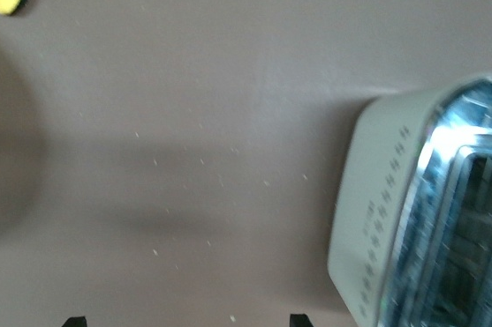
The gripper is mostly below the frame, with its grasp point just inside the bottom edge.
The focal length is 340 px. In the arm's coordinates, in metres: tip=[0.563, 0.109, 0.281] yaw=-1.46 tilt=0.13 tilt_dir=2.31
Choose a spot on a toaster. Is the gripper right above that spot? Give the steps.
Toaster: at (410, 262)
Where the gripper would land: (224, 202)
Gap right in the picture ≈ 0.150 m
Gap up in the picture ≈ -0.008 m
Picture right, in the arm's axes = (cos(yaw), sin(yaw)) = (cos(-1.46), sin(-1.46)) = (0.111, -0.994)
Picture up, in the arm's axes = (-sin(yaw), cos(yaw)) = (0.994, 0.111)
Move = gap right × picture right + gap up × picture up = 0.150 × (0.111, -0.994) + (-0.008) × (0.994, 0.111) = (0.009, -0.150) m
Target = tip + move = (0.563, 0.109) + (0.009, -0.150) = (0.572, -0.041) m
Length of the move = √(0.009² + (-0.150)²) = 0.150 m
Lined up (within 0.02 m)? 0.150 ≥ 0.02, so no
